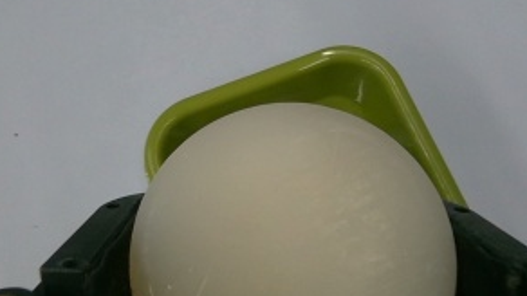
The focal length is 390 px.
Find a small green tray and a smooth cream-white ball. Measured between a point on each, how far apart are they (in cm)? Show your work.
Small green tray: pixel (342, 76), depth ≈ 14.2 cm
Smooth cream-white ball: pixel (293, 269), depth ≈ 7.0 cm
Difference in the image plane ≈ 6.1 cm
Depth difference = 14.2 - 7.0 = 7.2 cm
Straight-line distance = √(difference in the image plane² + depth difference²) = √(6.1² + 7.2²) = 9.4 cm
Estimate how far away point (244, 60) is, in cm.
18.1
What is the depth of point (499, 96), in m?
0.17
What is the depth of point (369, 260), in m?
0.07
